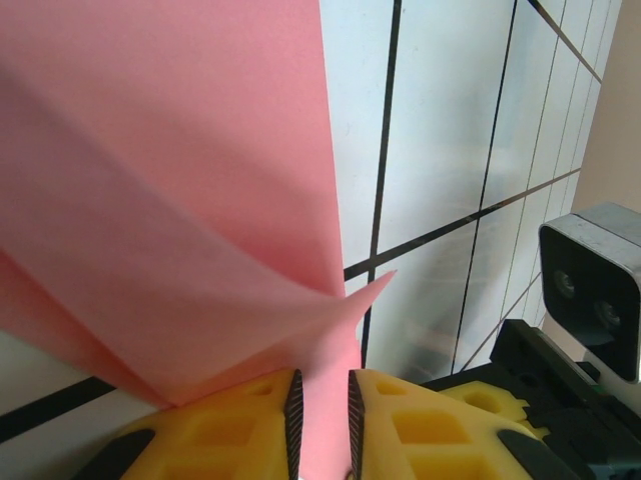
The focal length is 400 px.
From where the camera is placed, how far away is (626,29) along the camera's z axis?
1.605ft

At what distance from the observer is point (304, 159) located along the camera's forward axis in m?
0.084

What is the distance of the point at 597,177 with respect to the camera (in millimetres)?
539

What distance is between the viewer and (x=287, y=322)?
0.088m

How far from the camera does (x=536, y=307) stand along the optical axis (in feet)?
1.480

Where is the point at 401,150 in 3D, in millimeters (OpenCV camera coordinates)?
(25, -27, 118)

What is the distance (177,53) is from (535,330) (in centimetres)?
17.5

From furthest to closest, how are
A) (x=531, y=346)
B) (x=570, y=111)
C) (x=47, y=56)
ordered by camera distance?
(x=570, y=111)
(x=531, y=346)
(x=47, y=56)

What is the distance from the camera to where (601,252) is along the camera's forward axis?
116 millimetres

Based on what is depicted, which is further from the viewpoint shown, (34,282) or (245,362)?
(245,362)

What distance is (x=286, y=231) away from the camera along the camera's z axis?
0.084 metres

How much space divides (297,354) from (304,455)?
33mm

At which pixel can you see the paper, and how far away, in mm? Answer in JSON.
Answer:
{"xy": [200, 150], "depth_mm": 65}

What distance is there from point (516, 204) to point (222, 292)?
0.777ft

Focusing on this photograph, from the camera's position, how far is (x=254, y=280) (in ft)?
0.259

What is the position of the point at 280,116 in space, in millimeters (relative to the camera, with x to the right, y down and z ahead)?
(-7, -24, 77)

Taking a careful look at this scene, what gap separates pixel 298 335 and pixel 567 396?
0.363 ft

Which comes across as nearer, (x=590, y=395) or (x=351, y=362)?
(x=351, y=362)
